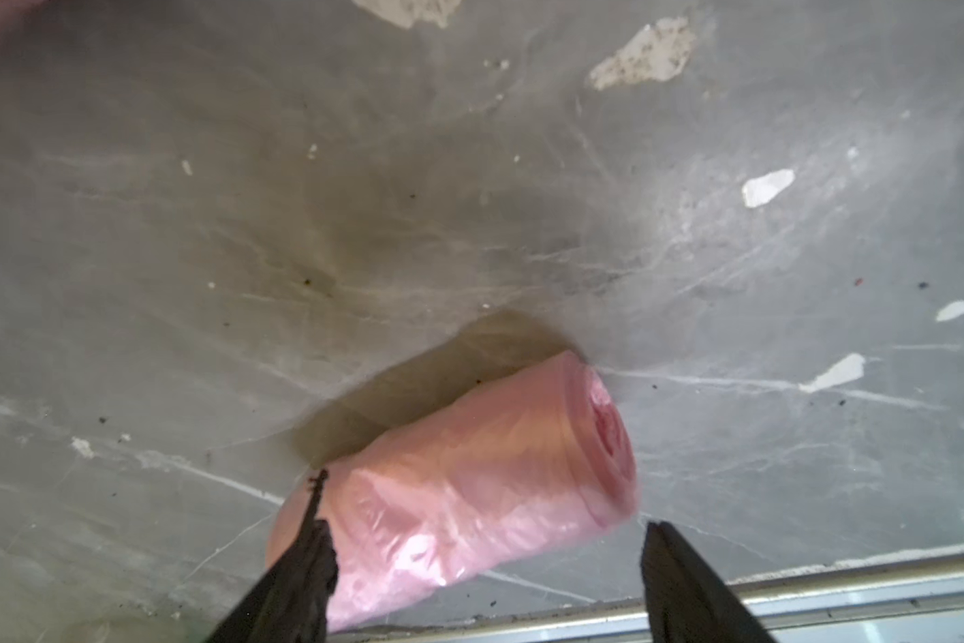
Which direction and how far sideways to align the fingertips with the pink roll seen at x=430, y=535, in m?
Left: 0.013 m.
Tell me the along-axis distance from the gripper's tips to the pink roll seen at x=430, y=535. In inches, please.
0.4 in.
